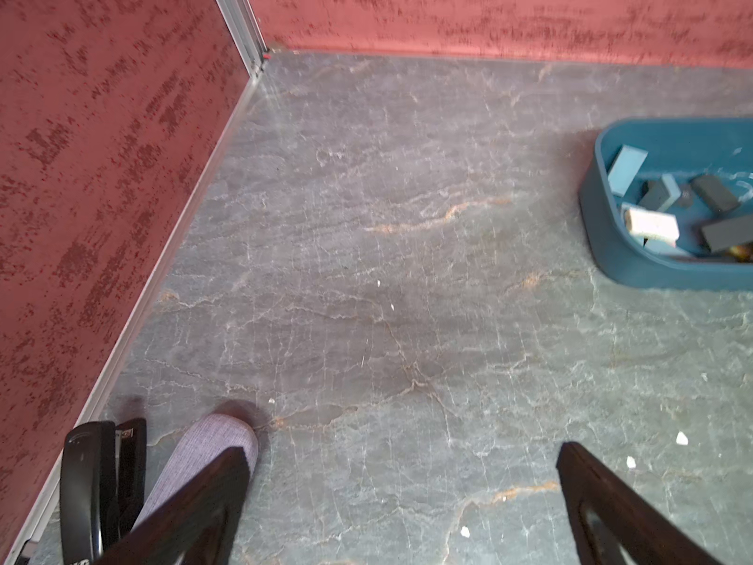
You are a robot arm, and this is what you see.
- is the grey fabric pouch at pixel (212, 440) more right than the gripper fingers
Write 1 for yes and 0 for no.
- 0
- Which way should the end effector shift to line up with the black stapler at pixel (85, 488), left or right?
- left
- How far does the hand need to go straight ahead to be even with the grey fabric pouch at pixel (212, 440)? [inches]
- around 4.1 in
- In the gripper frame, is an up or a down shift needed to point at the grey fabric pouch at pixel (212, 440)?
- down
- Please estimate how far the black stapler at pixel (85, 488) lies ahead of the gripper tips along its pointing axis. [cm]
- around 7.7 cm
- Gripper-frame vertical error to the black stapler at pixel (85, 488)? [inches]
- 5.5 in down
